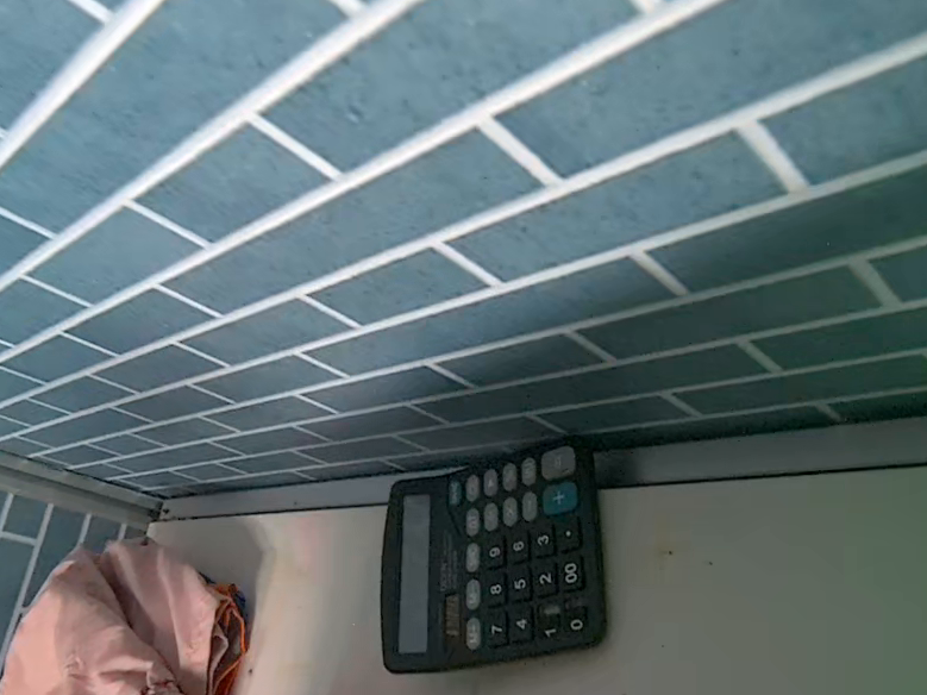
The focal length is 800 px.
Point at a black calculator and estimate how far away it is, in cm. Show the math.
Position in the image: (492, 581)
Edge pixels: (474, 465), (502, 660)
Apparent size = √((502 − 474)² + (660 − 465)²) = 197 px
Actual size ≈ 11.2 cm
Distance = focal length × actual size ÷ apparent size = 800 × 11.2 ÷ 197 = 45.5 cm
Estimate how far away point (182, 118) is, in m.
0.260
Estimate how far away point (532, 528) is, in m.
0.473
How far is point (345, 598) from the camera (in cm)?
60.0
